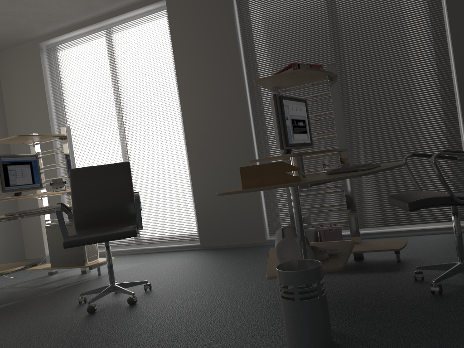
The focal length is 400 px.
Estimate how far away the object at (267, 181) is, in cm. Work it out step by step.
Endpoints: (241, 184), (298, 177)
Physical size ~ 31.1 cm
Size in the image = sqrt((298 - 241)**2 + (184 - 177)**2) = 57 px
Depth = focal length * physical size / size in the image = 400 * 31.1 / 57 = 218.2 cm
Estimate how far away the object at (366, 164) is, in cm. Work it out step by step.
Endpoints: (359, 164), (372, 162)
Physical size ~ 9.8 cm
Size in the image = sqrt((372 - 359)**2 + (164 - 162)**2) = 13 px
Depth = focal length * physical size / size in the image = 400 * 9.8 / 13 = 301.5 cm
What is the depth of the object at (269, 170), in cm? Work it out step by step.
Endpoints: (240, 174), (298, 167)
Physical size ~ 31.9 cm
Size in the image = sqrt((298 - 240)**2 + (174 - 167)**2) = 58 px
Depth = focal length * physical size / size in the image = 400 * 31.9 / 58 = 220.0 cm
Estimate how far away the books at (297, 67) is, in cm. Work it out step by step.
Endpoints: (273, 73), (323, 68)
Physical size ~ 37.8 cm
Size in the image = sqrt((323 - 273)**2 + (73 - 68)**2) = 50 px
Depth = focal length * physical size / size in the image = 400 * 37.8 / 50 = 302.4 cm
